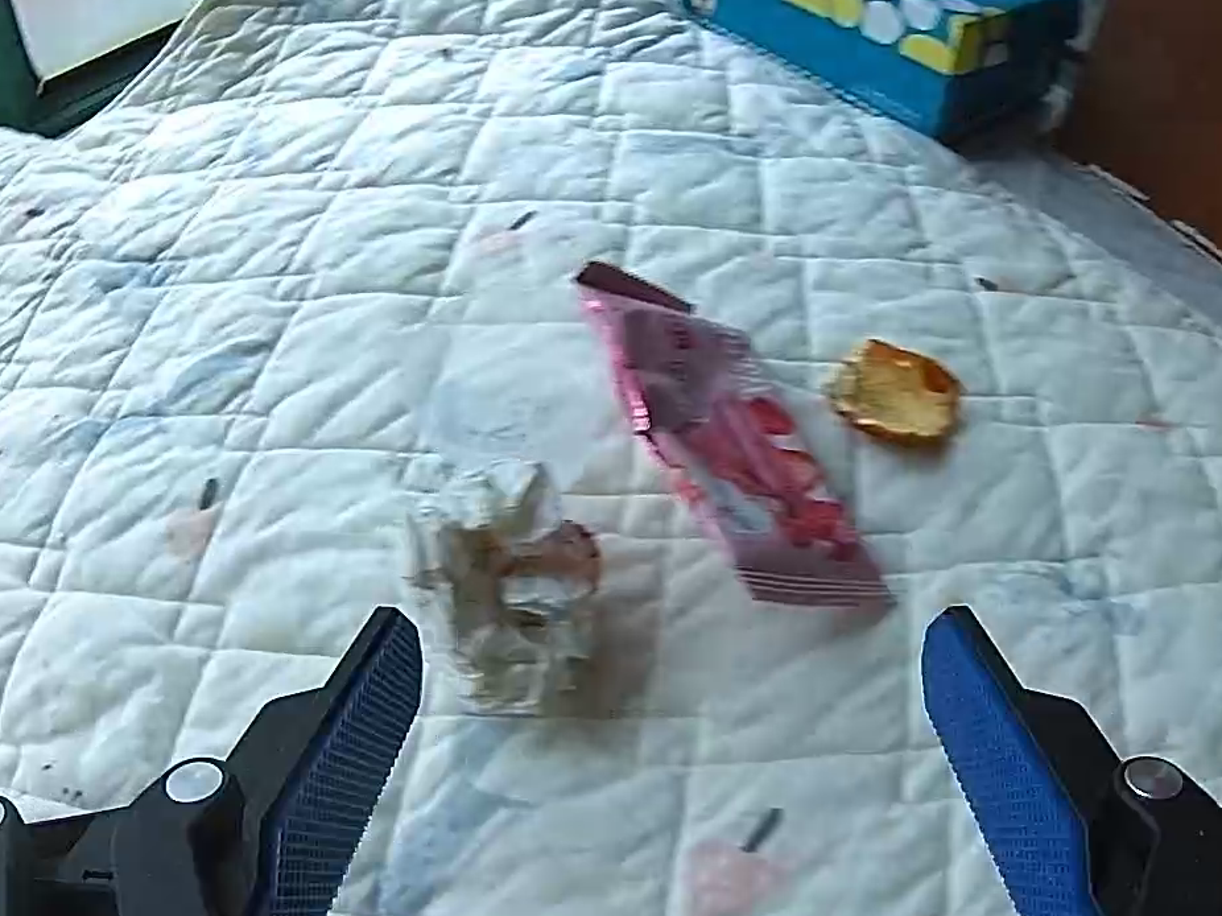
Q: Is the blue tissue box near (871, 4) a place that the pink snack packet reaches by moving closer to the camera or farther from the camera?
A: farther
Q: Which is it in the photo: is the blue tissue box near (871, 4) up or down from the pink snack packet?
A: up
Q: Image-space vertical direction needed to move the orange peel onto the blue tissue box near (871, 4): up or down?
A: up
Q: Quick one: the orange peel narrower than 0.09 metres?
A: Yes.
